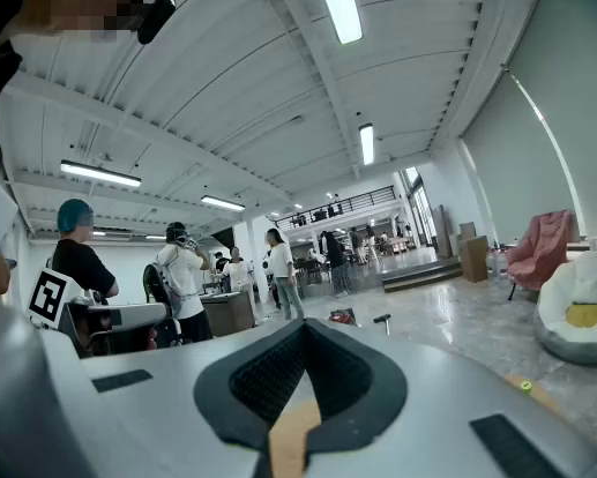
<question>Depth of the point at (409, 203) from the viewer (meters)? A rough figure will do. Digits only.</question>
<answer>4.51</answer>
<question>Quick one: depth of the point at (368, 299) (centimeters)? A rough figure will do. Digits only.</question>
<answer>312</answer>
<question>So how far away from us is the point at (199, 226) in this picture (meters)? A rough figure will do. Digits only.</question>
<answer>5.12</answer>
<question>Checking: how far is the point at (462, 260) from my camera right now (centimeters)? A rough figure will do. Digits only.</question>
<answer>241</answer>
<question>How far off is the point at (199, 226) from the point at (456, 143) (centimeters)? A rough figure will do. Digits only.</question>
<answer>679</answer>
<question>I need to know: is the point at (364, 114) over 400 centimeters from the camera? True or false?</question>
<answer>False</answer>
